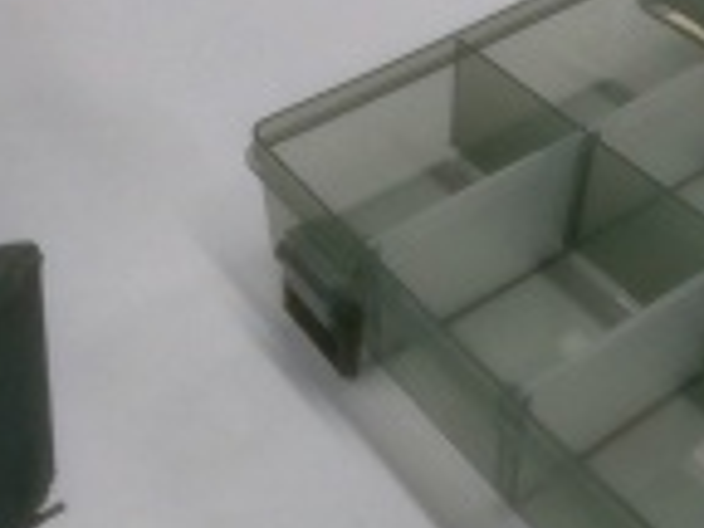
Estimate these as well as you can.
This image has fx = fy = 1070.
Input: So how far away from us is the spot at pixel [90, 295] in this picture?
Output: Approx. 273 mm
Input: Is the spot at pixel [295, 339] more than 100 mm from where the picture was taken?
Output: Yes
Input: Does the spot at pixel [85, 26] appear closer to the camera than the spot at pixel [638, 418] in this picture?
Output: No
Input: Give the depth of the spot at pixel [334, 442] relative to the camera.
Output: Approx. 242 mm
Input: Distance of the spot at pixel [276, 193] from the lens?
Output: Approx. 247 mm
